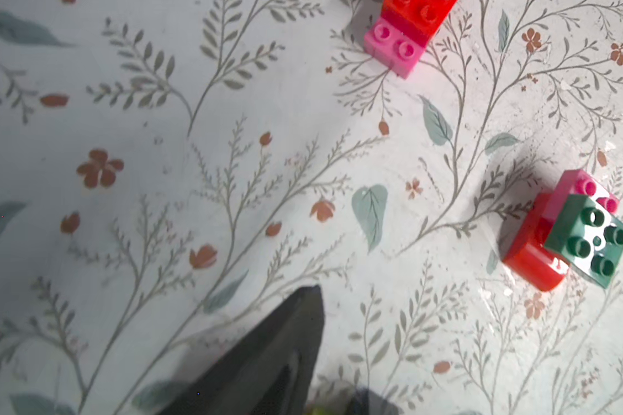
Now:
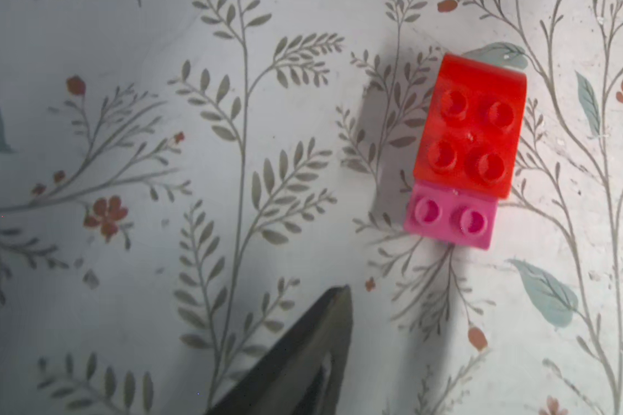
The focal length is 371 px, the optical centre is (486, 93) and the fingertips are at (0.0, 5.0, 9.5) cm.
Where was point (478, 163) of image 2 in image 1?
[422, 9]
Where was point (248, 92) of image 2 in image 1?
out of view
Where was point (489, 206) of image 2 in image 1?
[420, 46]
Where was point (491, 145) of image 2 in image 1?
[433, 4]
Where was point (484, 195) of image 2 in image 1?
[419, 35]
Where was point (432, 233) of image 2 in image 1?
[380, 46]
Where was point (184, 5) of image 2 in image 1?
out of view
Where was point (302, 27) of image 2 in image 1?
out of view
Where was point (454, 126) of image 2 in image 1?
out of view
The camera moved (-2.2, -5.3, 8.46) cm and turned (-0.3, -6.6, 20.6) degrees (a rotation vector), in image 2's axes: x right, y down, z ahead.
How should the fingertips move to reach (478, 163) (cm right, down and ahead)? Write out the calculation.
Match in image 1: (422, 9)
Lens distortion: small, but non-square pixels can throw off triangulation
Depth by eye ≈ 12.1 cm
Right of the camera = (x - centre x) * depth / focal length = (478 - 486) * 12.1 / 371 = -0.3 cm
Down from the camera = (y - centre y) * depth / focal length = (163 - 93) * 12.1 / 371 = 2.3 cm
From the fingertips = (right, down, depth) - fingertips = (-0.3, 2.3, 12.1) - (0.0, 5.0, 9.5) = (-0.3, -2.7, 2.6) cm
Between the fingers? no
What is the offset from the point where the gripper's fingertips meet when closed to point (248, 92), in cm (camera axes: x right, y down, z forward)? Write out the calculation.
Match in image 1: out of view, so can't triangulate
Depth by eye ≈ 15.3 cm
Right of the camera = (x - centre x) * depth / focal length = (248 - 486) * 15.3 / 371 = -9.8 cm
Down from the camera = (y - centre y) * depth / focal length = (92 - 93) * 15.3 / 371 = 0.0 cm
From the fingertips = (right, down, depth) - fingertips = (-9.8, 0.0, 15.3) - (0.0, 5.0, 9.5) = (-9.8, -5.0, 5.8) cm
Between the fingers? no
